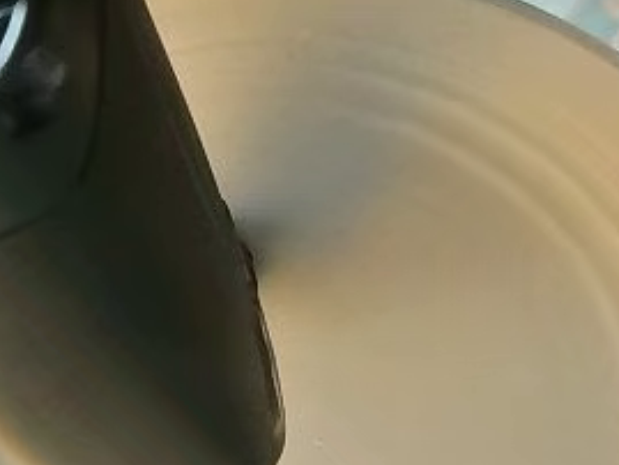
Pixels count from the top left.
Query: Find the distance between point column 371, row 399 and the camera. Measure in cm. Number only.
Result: 14.4
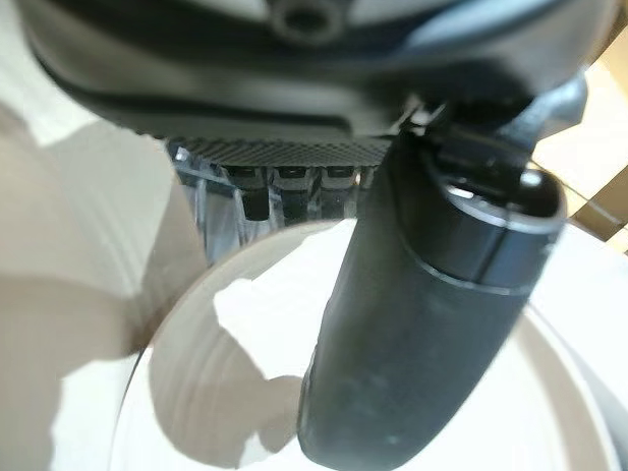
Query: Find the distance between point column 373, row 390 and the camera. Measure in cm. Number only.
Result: 6.3
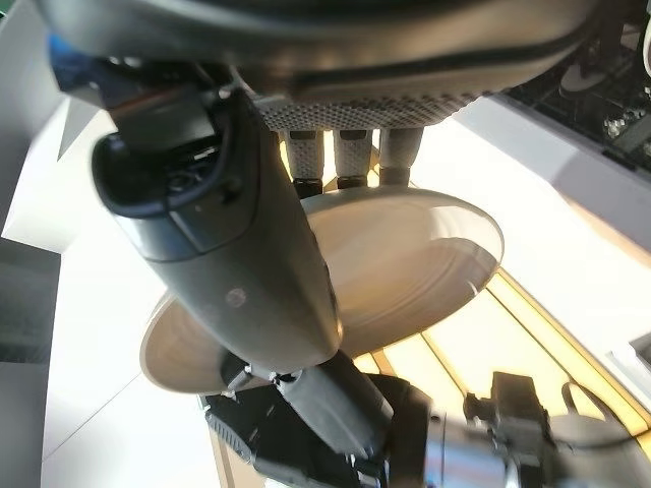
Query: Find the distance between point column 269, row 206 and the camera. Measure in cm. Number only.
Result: 6.0
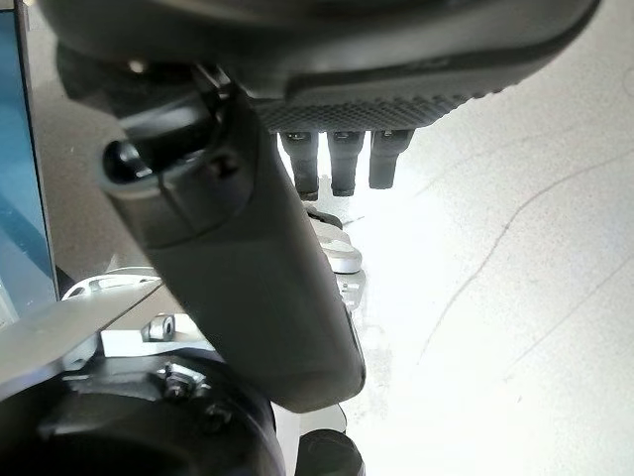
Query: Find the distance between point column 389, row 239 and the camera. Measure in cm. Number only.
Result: 64.8
